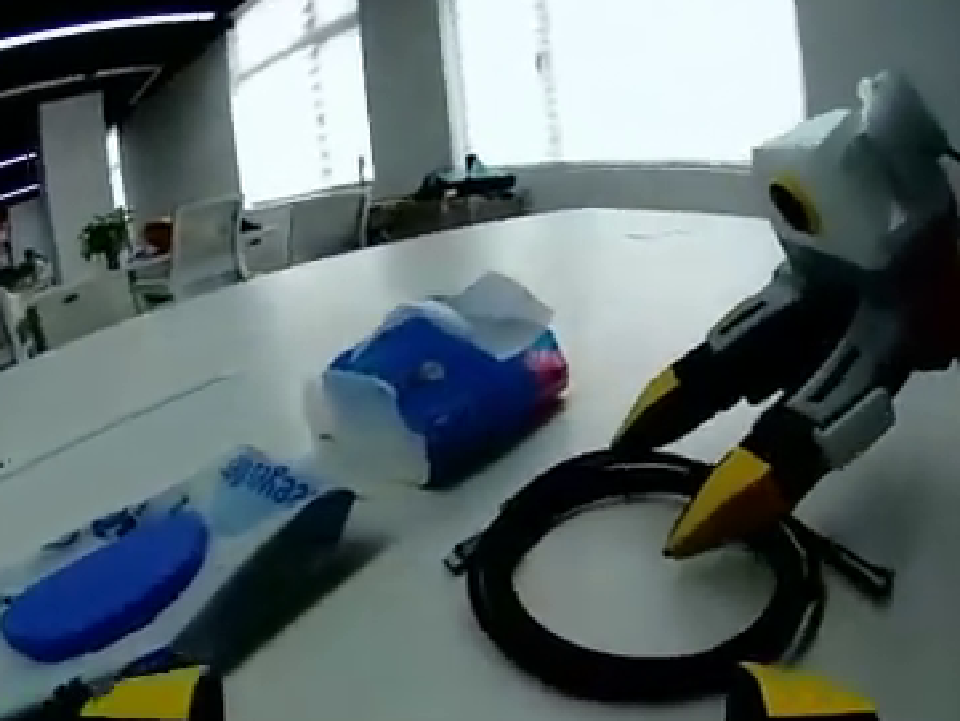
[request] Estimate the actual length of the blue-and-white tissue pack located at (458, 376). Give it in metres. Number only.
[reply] 0.14
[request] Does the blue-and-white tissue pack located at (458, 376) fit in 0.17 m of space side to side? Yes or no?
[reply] Yes.
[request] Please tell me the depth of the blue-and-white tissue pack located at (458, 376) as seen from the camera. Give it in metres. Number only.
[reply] 0.29
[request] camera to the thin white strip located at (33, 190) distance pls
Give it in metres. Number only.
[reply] 3.72
